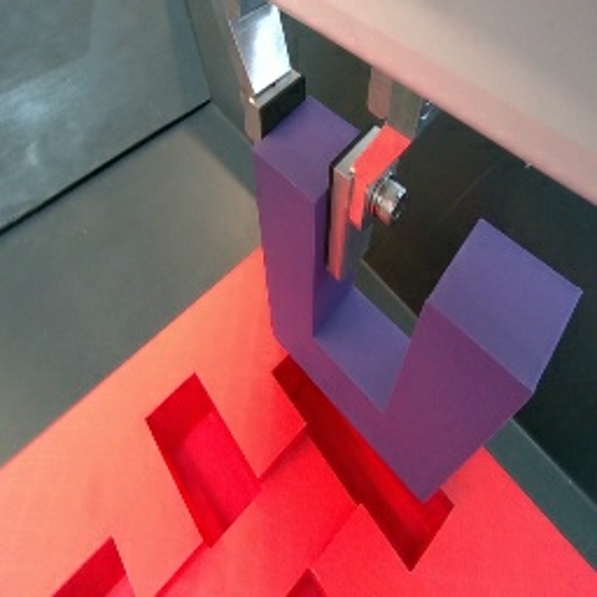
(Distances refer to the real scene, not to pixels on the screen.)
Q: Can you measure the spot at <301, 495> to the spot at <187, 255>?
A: A string stretched from the spot at <301, 495> to the spot at <187, 255> would measure 19.7cm.
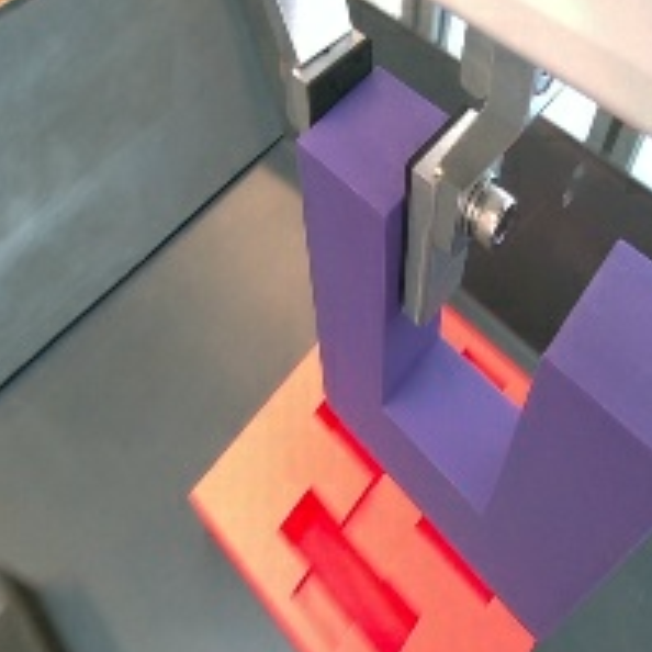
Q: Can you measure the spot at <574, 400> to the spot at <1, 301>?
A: A string stretched from the spot at <574, 400> to the spot at <1, 301> would measure 52.8cm.
